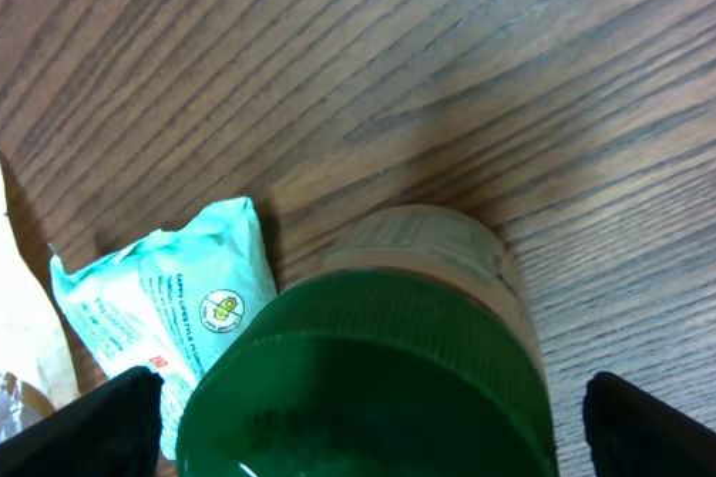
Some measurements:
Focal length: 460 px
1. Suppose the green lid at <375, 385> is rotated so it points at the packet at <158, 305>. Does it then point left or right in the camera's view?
left
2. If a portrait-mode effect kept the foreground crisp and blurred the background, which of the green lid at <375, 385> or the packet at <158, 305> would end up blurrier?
the packet
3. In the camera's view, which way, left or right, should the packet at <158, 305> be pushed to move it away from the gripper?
left
